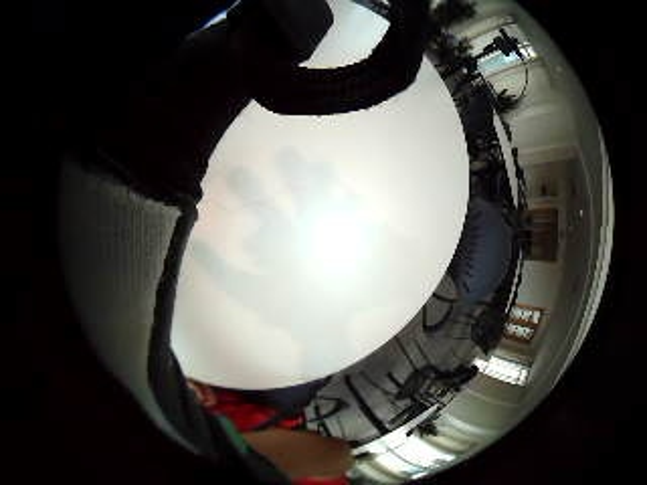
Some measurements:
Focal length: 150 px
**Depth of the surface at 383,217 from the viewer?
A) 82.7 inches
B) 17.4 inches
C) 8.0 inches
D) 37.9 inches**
C) 8.0 inches

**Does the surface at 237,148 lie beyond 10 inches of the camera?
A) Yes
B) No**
B) No

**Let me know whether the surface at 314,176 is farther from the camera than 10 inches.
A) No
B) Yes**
A) No

